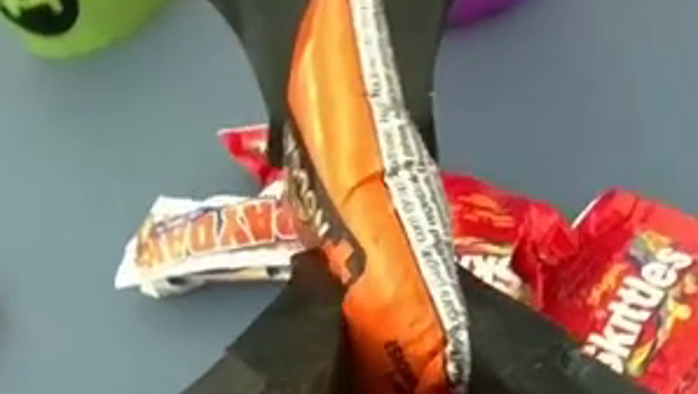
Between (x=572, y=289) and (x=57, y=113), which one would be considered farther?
(x=57, y=113)

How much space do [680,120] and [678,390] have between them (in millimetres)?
122

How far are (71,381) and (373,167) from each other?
24.5 centimetres

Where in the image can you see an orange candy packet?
(375, 186)

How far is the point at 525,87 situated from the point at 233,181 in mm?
139

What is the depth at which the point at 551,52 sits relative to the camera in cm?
35.4

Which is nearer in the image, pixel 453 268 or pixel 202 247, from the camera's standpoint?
pixel 453 268

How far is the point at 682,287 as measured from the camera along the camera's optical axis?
9.96 inches

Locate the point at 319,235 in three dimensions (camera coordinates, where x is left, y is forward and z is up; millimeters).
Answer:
(4, 97, -5)

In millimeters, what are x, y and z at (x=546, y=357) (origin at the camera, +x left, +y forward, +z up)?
(-19, 74, -15)

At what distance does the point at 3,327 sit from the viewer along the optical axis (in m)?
0.33

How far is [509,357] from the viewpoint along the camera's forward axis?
0.07m

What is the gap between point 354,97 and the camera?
9.7cm

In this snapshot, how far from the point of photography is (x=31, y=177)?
1.285 feet

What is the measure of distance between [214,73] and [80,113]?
80 mm

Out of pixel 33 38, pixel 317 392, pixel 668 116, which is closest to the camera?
pixel 317 392

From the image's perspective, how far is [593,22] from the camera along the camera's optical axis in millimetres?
361

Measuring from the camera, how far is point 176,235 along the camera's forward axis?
291 millimetres
